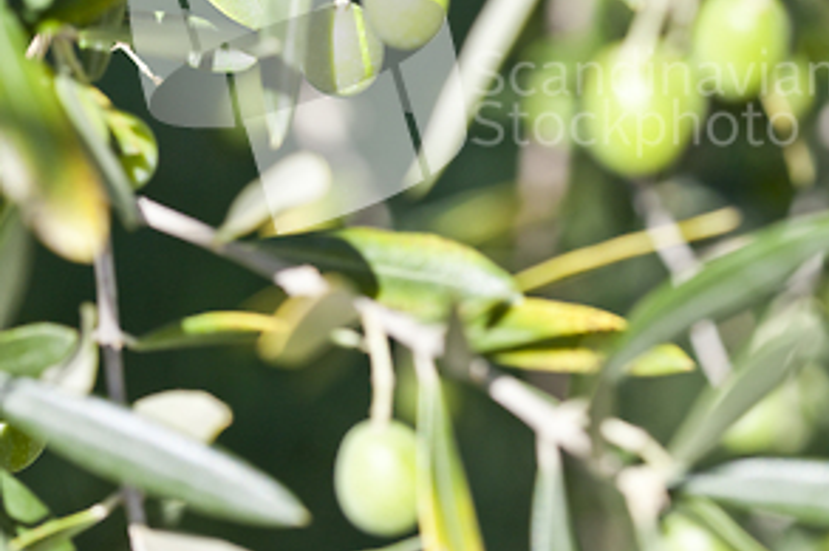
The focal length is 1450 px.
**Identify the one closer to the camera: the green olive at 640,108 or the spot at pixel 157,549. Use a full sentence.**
Comparing the green olive at 640,108 with the spot at pixel 157,549, the nearer to the camera is the green olive at 640,108.

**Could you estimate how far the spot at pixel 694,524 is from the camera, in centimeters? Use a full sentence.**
Looking through the camera, the spot at pixel 694,524 is about 25.4 cm away.

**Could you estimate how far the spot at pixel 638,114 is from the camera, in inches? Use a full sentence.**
Measured from the camera, the spot at pixel 638,114 is 9.0 in away.

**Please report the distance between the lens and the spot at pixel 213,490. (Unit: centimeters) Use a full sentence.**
In this image, the depth of the spot at pixel 213,490 is roughly 22.7 cm.

